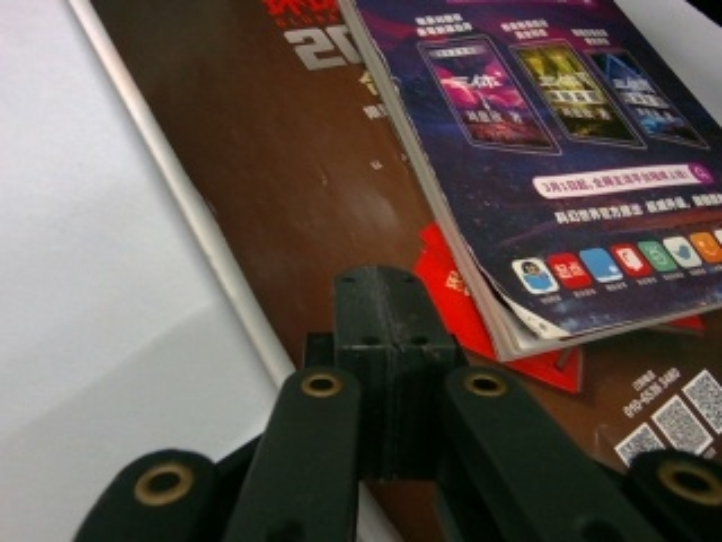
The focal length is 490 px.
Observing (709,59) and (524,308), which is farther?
(709,59)

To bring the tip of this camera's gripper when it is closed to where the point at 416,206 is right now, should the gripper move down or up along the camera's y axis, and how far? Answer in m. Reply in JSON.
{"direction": "up", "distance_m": 0.029}

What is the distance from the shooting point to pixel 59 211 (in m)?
0.13

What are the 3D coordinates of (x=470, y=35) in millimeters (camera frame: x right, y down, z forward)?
(46, -100, 209)

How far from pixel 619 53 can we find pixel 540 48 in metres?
0.05

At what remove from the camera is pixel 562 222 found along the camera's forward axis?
168mm

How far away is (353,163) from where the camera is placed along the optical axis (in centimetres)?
16.8

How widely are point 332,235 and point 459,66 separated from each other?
0.10 metres

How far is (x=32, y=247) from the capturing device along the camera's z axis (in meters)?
0.13

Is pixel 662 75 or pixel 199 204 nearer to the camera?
pixel 199 204

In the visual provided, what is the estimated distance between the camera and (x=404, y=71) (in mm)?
186

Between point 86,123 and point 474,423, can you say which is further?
point 86,123

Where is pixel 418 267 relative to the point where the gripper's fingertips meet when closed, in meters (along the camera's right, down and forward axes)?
(0.014, -0.008, 0.041)

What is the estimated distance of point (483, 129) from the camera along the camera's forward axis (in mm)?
183

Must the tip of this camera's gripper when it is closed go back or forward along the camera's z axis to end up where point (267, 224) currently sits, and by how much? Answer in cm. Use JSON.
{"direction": "forward", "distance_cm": 3.2}

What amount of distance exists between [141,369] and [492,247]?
0.351 ft

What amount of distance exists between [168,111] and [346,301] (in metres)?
0.10

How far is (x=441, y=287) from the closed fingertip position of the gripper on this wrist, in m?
0.04

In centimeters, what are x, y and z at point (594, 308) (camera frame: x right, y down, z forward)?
(7.0, 1.1, 15.2)

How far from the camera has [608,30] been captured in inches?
9.51

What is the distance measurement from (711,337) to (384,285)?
5.70 inches

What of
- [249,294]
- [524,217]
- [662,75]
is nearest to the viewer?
[249,294]

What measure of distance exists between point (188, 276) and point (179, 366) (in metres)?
0.03

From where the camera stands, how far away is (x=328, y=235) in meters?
0.15

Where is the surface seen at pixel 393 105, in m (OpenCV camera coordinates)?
(0.012, -0.061, 0.180)

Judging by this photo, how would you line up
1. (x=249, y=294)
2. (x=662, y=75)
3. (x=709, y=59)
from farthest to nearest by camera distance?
(x=709, y=59) → (x=662, y=75) → (x=249, y=294)

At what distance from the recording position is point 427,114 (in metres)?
0.18
